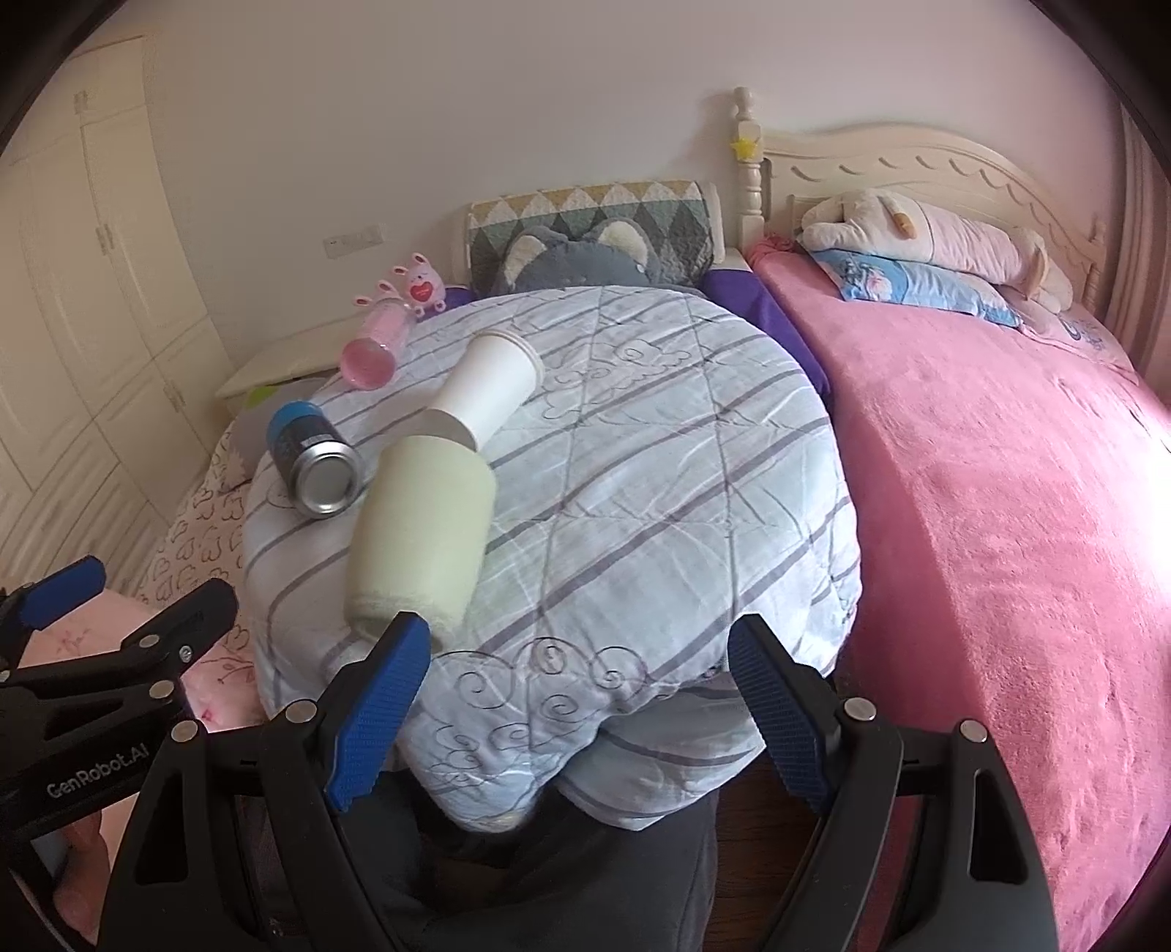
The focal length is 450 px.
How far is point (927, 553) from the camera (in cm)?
40.0
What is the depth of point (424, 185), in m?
1.126
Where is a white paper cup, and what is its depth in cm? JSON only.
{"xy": [498, 371], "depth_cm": 33.7}
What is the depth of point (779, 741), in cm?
7.9
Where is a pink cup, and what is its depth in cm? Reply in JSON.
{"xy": [372, 358], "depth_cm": 44.3}
